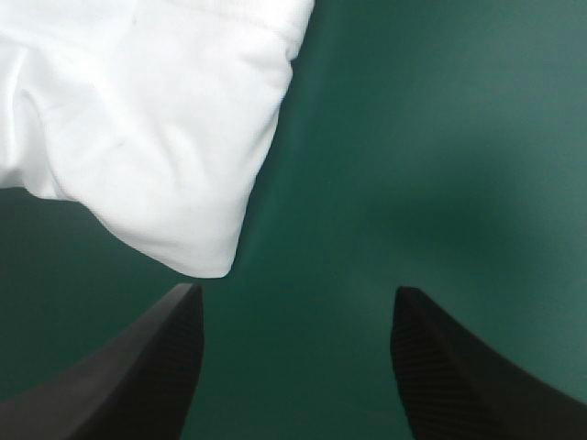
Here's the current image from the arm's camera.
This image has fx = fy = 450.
[INFO] the white fabric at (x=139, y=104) sideways correction: Left 7.7 centimeters.
[INFO] wrist frame vert delta from the tool axis to the white fabric: Up 3.7 centimeters.
[INFO] the white fabric forward separation from the jaw tips along the tool axis: 12.3 centimeters.
